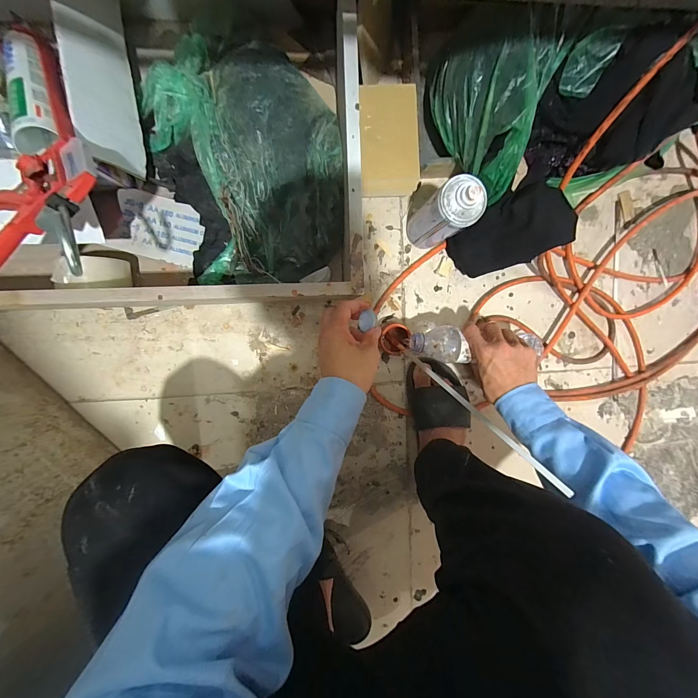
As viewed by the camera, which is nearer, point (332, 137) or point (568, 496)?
point (568, 496)

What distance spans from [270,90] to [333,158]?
120mm

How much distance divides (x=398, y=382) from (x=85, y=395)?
546mm

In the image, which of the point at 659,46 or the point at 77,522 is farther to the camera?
the point at 659,46

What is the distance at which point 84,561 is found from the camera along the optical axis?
268 mm

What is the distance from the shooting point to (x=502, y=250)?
1.667ft

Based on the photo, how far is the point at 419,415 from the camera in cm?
55.8

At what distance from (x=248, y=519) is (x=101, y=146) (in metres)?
0.47

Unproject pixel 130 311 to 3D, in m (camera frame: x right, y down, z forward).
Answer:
(-0.368, -0.062, 0.534)

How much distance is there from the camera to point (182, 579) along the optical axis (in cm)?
23.7

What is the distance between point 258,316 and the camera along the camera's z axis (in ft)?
1.82

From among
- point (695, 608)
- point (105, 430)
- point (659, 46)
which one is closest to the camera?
point (695, 608)

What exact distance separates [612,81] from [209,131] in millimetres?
528

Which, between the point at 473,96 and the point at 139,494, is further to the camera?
the point at 473,96

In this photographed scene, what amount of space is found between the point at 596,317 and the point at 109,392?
90.5cm

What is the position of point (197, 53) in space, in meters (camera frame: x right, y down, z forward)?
(-0.208, -0.405, 0.436)

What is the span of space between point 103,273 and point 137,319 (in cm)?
10.2

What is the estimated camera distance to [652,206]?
603mm

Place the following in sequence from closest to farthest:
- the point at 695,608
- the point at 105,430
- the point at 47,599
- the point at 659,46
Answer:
the point at 695,608 < the point at 47,599 < the point at 659,46 < the point at 105,430

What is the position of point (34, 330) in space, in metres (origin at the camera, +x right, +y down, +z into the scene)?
(-0.513, -0.031, 0.520)

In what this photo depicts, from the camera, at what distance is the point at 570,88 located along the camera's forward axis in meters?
0.41

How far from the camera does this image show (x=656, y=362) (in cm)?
64.2

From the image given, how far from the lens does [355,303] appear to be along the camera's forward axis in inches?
16.25
